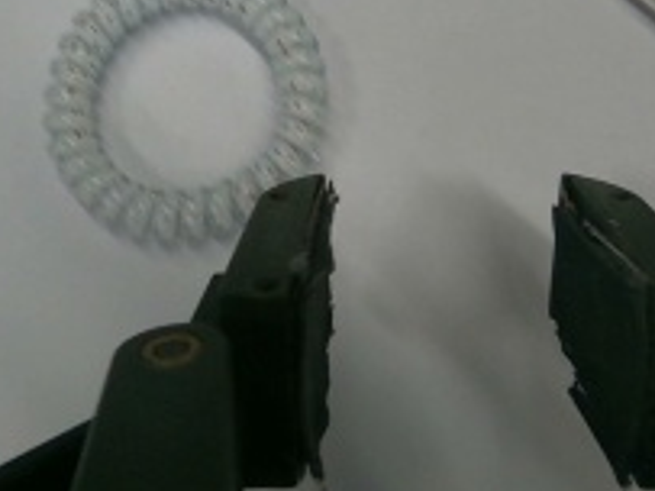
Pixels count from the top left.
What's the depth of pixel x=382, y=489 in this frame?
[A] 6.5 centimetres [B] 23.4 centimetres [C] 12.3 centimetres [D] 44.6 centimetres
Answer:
[C] 12.3 centimetres
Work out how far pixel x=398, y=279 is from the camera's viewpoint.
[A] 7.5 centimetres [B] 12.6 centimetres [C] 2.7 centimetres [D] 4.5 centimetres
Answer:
[B] 12.6 centimetres
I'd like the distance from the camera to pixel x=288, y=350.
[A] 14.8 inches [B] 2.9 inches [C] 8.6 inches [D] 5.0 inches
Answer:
[B] 2.9 inches
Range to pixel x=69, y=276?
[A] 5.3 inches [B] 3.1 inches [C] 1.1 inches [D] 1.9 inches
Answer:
[A] 5.3 inches
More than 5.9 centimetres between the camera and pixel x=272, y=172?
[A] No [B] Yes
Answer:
[B] Yes
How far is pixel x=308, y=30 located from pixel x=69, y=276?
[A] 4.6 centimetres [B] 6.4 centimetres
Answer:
[B] 6.4 centimetres
